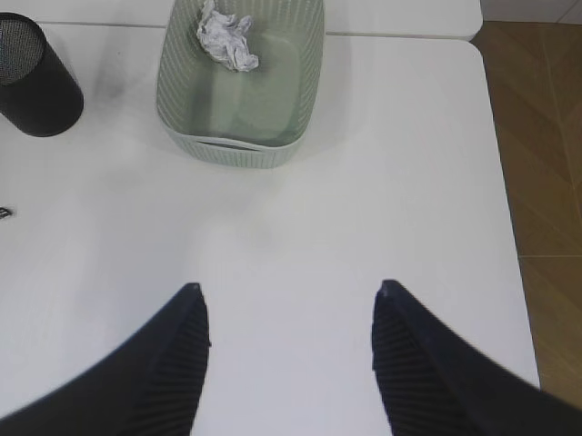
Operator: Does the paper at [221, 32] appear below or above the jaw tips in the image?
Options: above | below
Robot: above
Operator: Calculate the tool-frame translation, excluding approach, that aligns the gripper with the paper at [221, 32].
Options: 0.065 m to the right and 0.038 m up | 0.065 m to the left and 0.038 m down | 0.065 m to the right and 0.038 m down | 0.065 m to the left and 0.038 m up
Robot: 0.065 m to the left and 0.038 m up
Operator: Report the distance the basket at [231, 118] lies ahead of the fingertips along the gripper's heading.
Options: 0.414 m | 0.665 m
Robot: 0.414 m
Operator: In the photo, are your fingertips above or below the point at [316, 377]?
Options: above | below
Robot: above
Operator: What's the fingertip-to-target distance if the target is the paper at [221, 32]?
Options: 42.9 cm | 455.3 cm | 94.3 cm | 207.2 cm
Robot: 42.9 cm
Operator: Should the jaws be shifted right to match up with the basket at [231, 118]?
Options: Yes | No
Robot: No
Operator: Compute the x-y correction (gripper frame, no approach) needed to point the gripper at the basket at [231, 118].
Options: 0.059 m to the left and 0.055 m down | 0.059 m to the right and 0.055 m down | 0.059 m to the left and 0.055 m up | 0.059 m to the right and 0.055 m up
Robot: 0.059 m to the left and 0.055 m down
